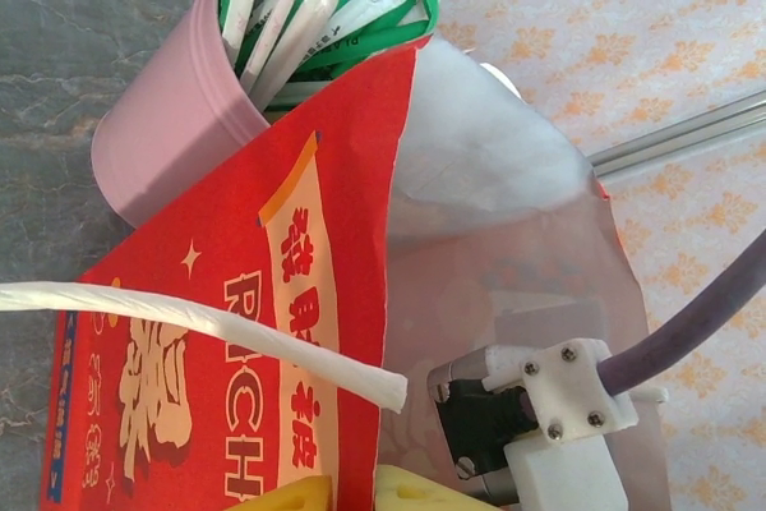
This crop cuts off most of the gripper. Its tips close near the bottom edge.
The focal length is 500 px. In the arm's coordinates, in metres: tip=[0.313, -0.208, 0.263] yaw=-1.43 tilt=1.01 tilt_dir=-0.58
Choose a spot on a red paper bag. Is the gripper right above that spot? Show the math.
Red paper bag: pixel (193, 385)
Spot straight below the gripper: (216, 478)
Offset right in the image ≈ 0.003 m
Offset up in the image ≈ 0.025 m
Image right, in the arm's axes = (cos(yaw), sin(yaw)) = (cos(-1.43), sin(-1.43)) = (0.140, -0.990)
Image up, in the arm's axes = (-sin(yaw), cos(yaw)) = (0.990, 0.140)
Move = offset right × image right + offset up × image up = 0.003 × (0.140, -0.990) + 0.025 × (0.990, 0.140) = (0.025, 0.001) m
Goal = tip + move = (0.313, -0.208) + (0.025, 0.001) = (0.338, -0.207) m
Distance to move = √(0.025² + 0.001²) = 0.025 m
Lined up (within 0.02 m)? 0.025 ≥ 0.02, so no
